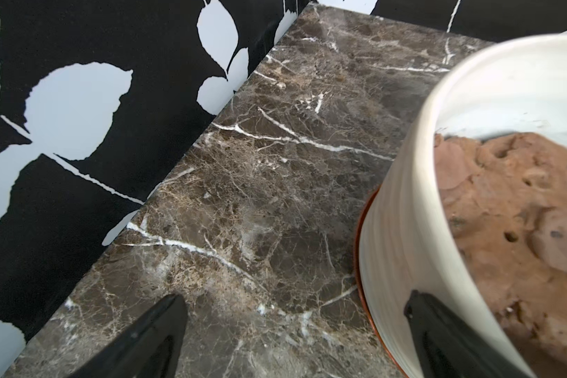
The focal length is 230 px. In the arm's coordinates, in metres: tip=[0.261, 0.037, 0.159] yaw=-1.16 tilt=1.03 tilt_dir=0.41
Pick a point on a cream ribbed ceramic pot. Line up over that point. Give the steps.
Cream ribbed ceramic pot: at (553, 86)
Going straight down, the gripper lands at: (298, 317)
Error right in the image ≈ 0.168 m
Error up in the image ≈ 0.115 m
Image right, in the arm's axes = (cos(yaw), sin(yaw)) = (cos(-1.16), sin(-1.16)) = (0.399, -0.917)
Image up, in the arm's axes = (-sin(yaw), cos(yaw)) = (0.917, 0.399)
Move = error right × image right + error up × image up = 0.168 × (0.399, -0.917) + 0.115 × (0.917, 0.399) = (0.172, -0.108) m
New position = tip + move = (0.261, 0.037) + (0.172, -0.108) = (0.433, -0.071) m
Distance to move = √(0.172² + (-0.108)²) = 0.203 m
Lined up already (within 0.02 m)? 0.203 ≥ 0.02, so no
